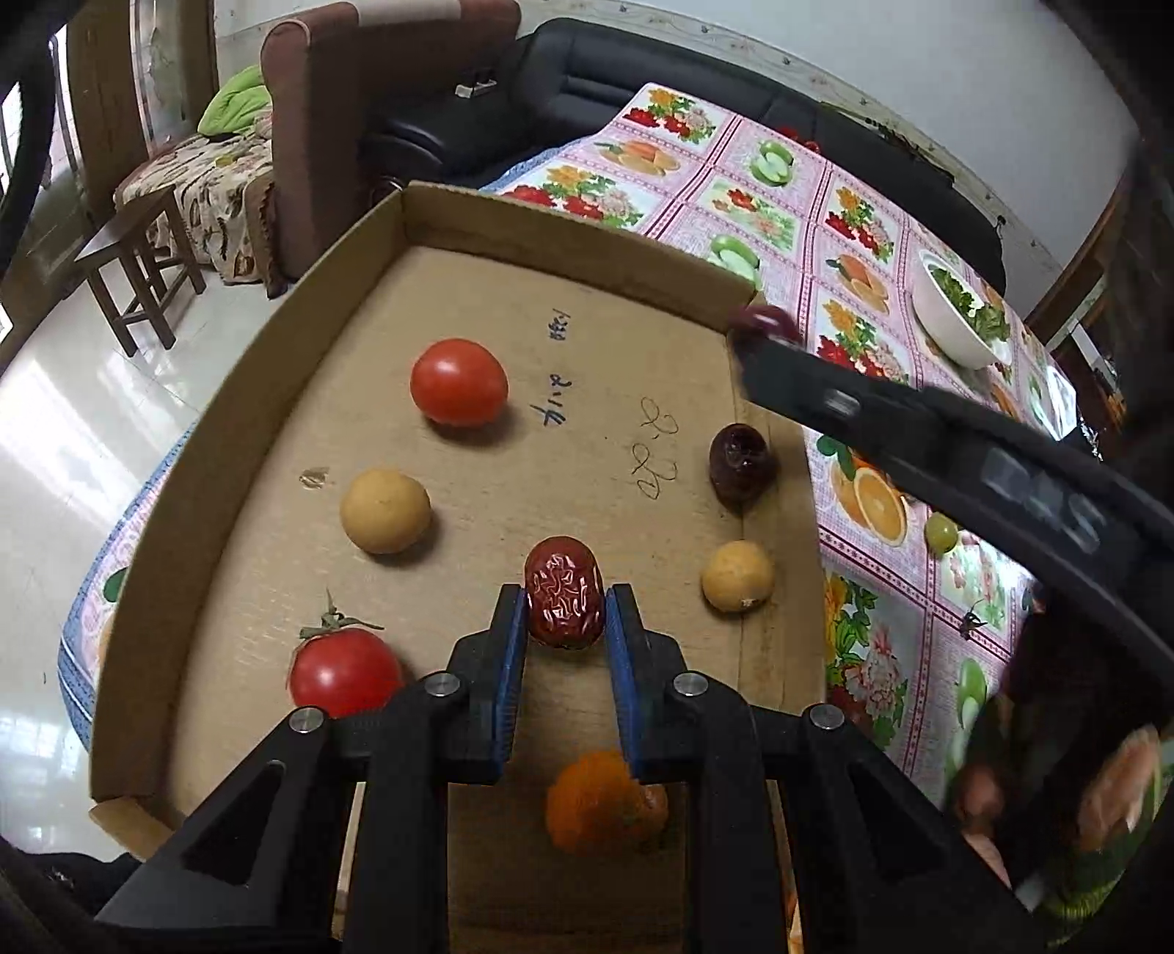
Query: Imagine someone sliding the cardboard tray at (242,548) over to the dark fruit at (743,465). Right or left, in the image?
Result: Right
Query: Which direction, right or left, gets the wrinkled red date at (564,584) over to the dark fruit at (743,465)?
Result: Right
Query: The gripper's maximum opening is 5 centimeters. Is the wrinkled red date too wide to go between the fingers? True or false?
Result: False
